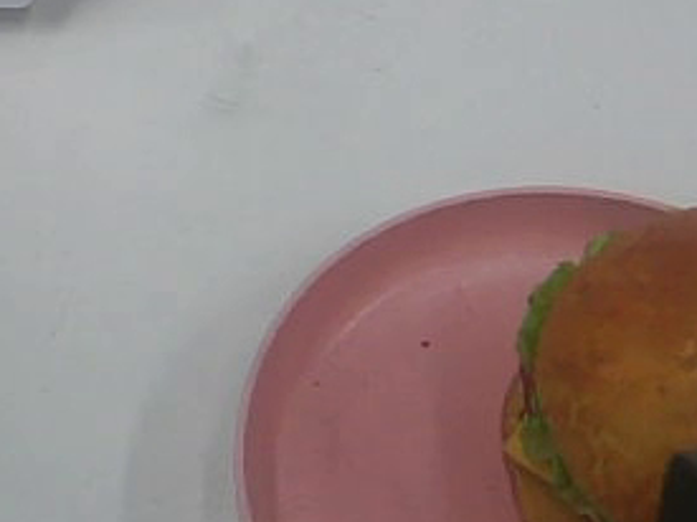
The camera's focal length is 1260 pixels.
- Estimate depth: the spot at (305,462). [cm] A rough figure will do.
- Around 39 cm.
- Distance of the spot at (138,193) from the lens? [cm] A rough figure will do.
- Around 47 cm.
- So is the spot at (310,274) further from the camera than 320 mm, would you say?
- Yes.
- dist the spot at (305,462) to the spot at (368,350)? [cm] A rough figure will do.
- Around 5 cm.
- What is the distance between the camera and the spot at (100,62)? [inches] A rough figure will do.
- Around 20 in.
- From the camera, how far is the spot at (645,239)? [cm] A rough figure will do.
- Around 34 cm.
